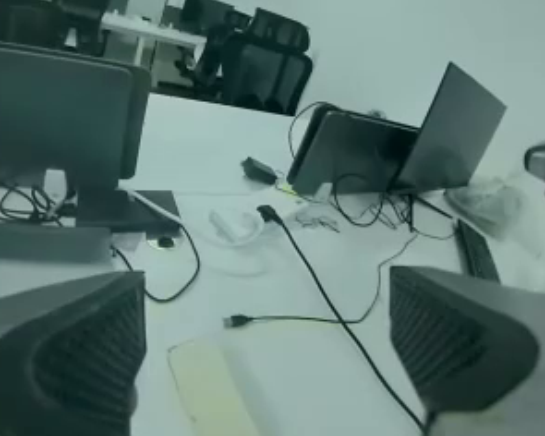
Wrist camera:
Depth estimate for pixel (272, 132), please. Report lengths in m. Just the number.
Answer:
1.072
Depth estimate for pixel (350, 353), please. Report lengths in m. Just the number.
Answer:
0.447
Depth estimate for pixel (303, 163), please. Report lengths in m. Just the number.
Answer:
0.667
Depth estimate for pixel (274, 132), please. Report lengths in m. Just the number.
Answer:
1.081
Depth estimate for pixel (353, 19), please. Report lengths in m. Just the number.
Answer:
1.689
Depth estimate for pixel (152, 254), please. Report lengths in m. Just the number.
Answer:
0.458
